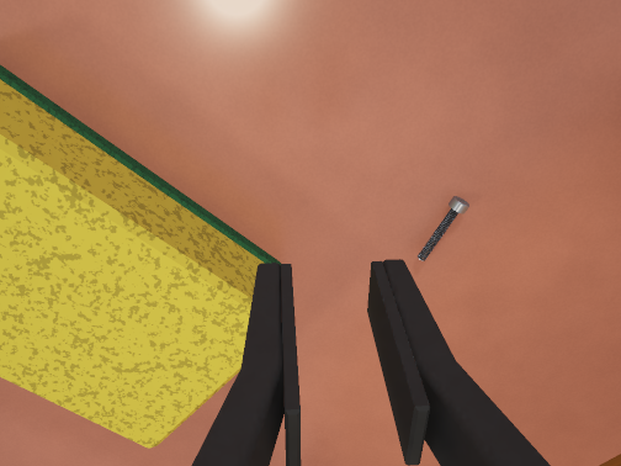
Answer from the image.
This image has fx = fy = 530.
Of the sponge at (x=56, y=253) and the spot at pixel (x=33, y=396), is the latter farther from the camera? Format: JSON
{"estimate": true}
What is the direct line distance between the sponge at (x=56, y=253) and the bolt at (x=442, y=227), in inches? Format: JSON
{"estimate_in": 4.4}
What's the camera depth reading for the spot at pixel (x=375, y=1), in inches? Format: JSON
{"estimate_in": 5.3}
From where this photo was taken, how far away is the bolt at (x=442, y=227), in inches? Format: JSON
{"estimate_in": 6.6}
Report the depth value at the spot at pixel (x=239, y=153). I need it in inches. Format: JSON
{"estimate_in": 6.0}
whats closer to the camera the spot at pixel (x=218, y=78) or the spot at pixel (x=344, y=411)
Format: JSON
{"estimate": "spot at pixel (x=218, y=78)"}
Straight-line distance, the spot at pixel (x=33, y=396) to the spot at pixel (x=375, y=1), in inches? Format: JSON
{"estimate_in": 7.3}
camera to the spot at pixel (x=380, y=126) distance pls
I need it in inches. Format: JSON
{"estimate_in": 6.0}
